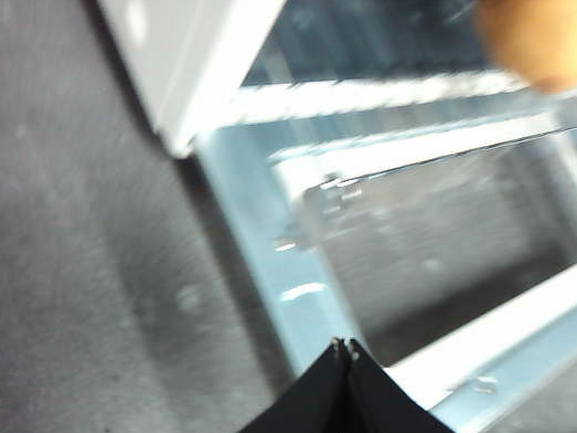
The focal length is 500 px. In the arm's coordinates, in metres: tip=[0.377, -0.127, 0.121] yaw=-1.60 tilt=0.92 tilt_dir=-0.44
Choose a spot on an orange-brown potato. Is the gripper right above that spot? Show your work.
Orange-brown potato: at (546, 32)
Where the gripper would land: (225, 428)
Offset right in the picture ≈ 0.103 m
Offset up in the picture ≈ 0.170 m
Picture right, in the arm's axes = (cos(yaw), sin(yaw)) = (cos(-1.60), sin(-1.60)) = (-0.029, -1.000)
Picture up, in the arm's axes = (-sin(yaw), cos(yaw)) = (1.000, -0.029)
Move = offset right × picture right + offset up × picture up = 0.103 × (-0.029, -1.000) + 0.170 × (1.000, -0.029) = (0.167, -0.108) m
New position = tip + move = (0.377, -0.127) + (0.167, -0.108) = (0.544, -0.235) m
Length of the move = √(0.167² + (-0.108)²) = 0.199 m
Lined up (within 0.02 m)? 0.199 ≥ 0.02, so no
